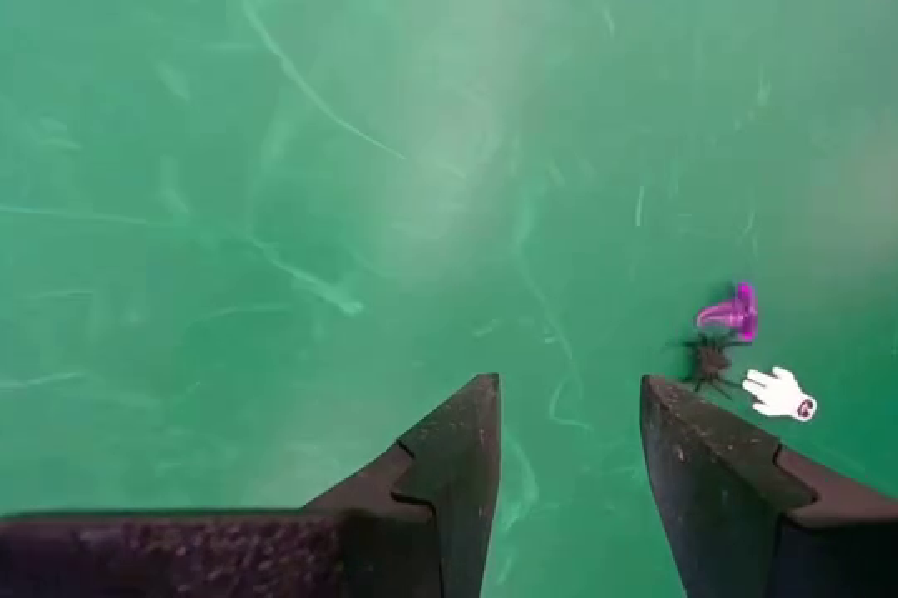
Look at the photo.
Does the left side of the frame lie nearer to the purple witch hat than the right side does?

No.

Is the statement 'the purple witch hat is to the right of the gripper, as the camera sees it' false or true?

True.

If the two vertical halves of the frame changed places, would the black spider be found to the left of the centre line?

Yes.

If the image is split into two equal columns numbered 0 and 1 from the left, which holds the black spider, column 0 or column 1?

Column 1.

